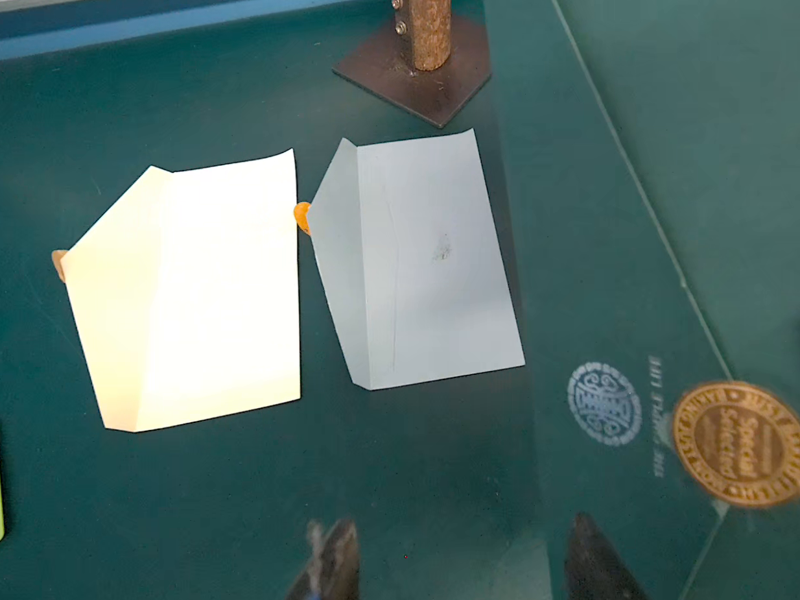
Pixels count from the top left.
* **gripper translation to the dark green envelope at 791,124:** 2.5 inches right, 2.9 inches up, 1.0 inches forward.
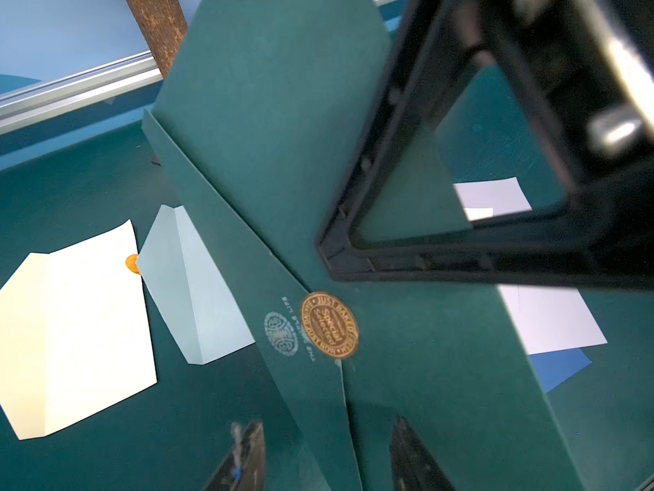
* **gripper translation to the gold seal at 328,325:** 0.0 inches right, 0.7 inches up, 1.1 inches forward.
